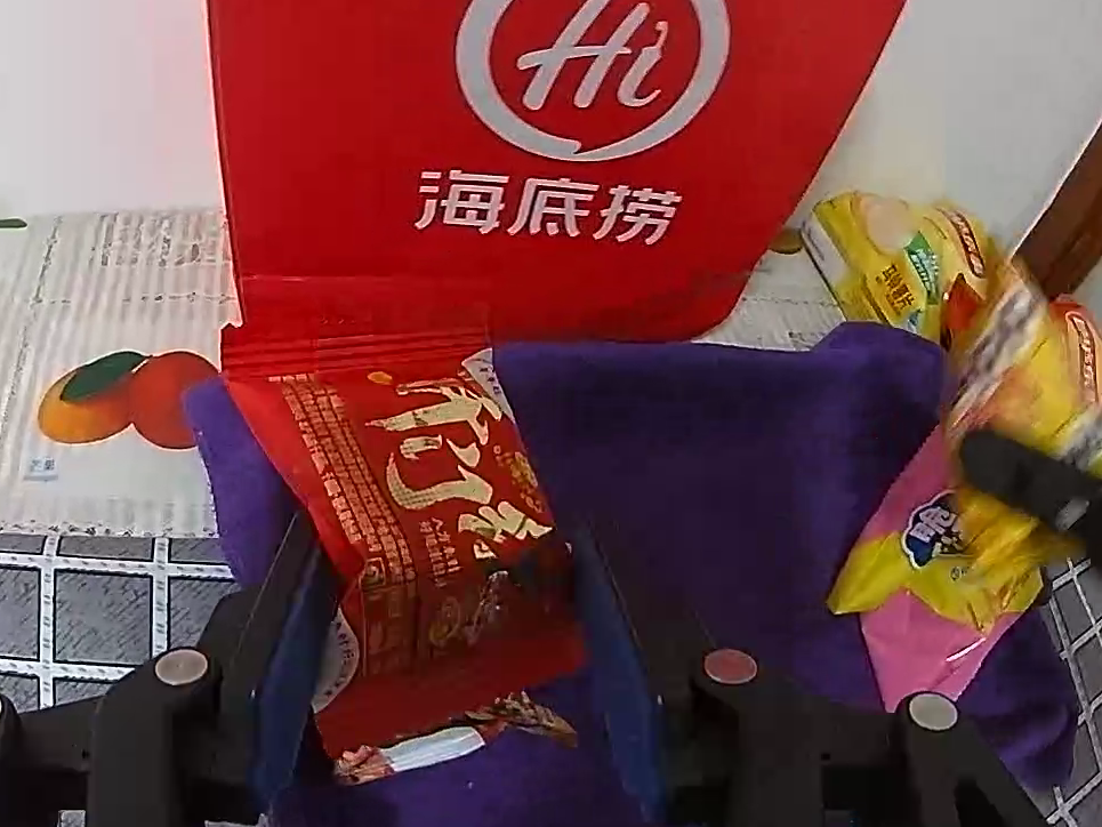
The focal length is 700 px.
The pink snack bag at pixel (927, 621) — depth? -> About 22.3cm
